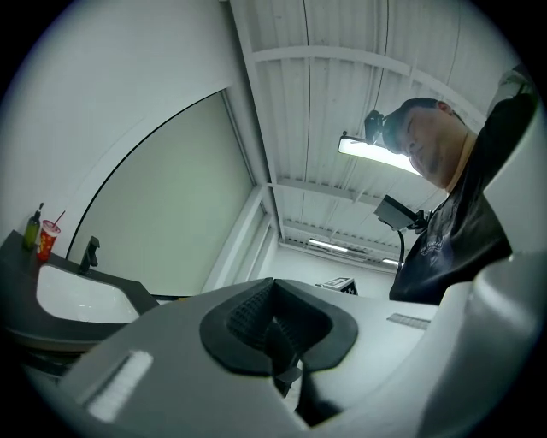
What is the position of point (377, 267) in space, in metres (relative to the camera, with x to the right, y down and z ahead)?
(3.593, 1.705, 3.524)

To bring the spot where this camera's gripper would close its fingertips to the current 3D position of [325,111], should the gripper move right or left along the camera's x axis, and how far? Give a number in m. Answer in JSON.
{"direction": "right", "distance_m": 0.575}

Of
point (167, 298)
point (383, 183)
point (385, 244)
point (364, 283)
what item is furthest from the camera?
point (364, 283)

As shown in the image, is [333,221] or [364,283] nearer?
[333,221]

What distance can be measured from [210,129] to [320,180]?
1.73 m

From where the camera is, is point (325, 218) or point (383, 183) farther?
point (325, 218)

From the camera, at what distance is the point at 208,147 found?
1.09 metres

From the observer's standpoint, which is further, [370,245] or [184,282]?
[370,245]

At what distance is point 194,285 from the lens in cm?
131.4

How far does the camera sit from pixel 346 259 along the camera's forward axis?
12.915ft

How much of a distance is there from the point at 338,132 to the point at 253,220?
210.9 centimetres

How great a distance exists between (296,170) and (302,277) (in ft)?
11.37

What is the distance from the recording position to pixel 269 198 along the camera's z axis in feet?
8.71

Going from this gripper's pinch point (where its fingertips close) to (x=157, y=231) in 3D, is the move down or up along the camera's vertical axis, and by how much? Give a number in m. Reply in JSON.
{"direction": "down", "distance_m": 0.056}

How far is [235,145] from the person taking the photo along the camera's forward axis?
1.47m

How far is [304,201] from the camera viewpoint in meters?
2.70

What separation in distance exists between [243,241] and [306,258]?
2.83 meters

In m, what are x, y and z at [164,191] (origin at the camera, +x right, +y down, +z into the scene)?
(-0.820, -0.201, 0.811)

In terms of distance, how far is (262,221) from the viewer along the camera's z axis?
118.97 inches

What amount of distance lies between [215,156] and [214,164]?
0.08 meters

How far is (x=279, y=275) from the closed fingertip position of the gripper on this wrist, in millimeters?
4484

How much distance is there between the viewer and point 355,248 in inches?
145.75

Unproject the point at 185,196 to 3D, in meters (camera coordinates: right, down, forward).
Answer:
(-0.764, -0.188, 1.019)

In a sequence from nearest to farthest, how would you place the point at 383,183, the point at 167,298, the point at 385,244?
1. the point at 167,298
2. the point at 383,183
3. the point at 385,244

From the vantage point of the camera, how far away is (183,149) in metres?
0.86

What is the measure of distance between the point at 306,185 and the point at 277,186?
51.9cm

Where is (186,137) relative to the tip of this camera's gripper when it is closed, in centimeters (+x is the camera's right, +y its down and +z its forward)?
(-70.7, -71.3, 73.7)
